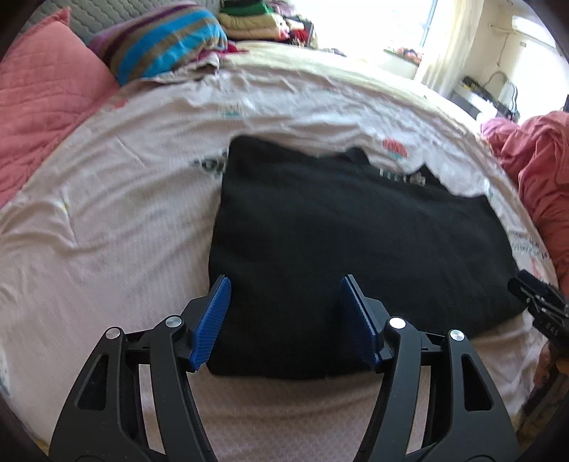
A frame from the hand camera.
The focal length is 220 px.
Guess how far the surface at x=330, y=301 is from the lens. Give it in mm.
around 130 millimetres
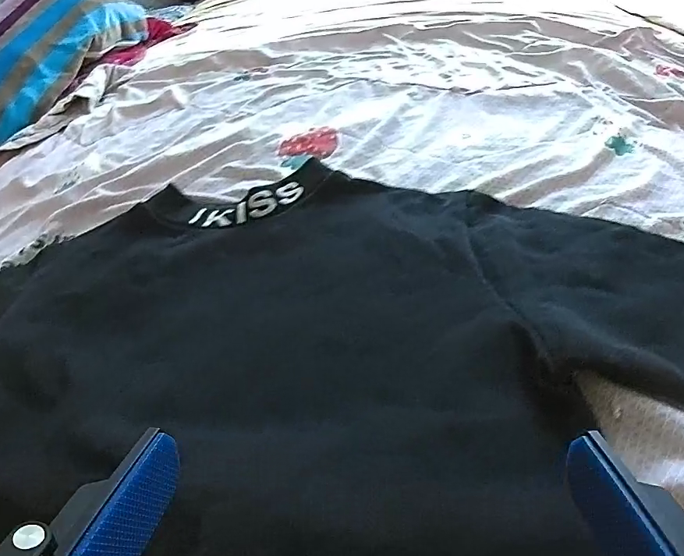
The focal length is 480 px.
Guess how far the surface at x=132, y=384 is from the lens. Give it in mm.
around 256 millimetres
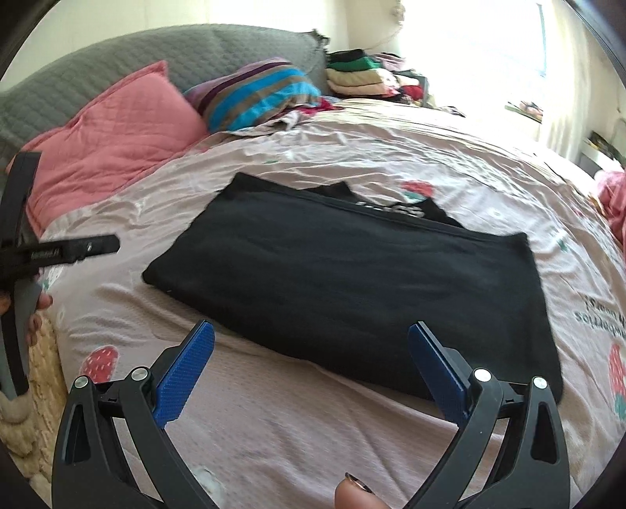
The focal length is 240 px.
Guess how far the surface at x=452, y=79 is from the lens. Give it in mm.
around 1689 millimetres
